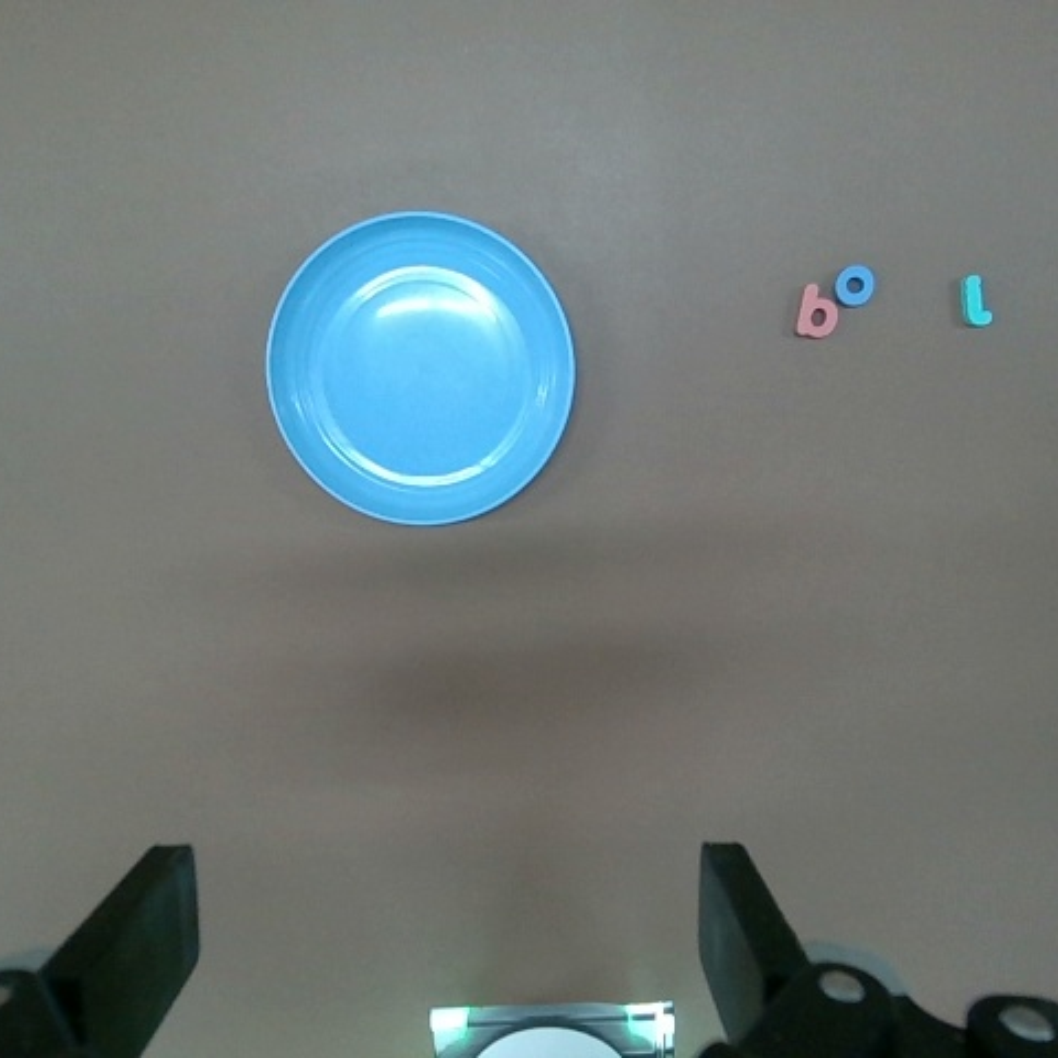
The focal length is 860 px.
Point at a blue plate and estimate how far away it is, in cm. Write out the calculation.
Location: (422, 364)
Edge pixels: (420, 212), (420, 523)
Apparent size = 523 - 212 = 311 px
Physical size ~ 19.8 cm
Distance = focal length * physical size / apparent size = 860 * 19.8 / 311 = 54.8 cm
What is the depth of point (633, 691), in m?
0.617
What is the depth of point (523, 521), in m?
0.591
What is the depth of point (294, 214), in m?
0.549
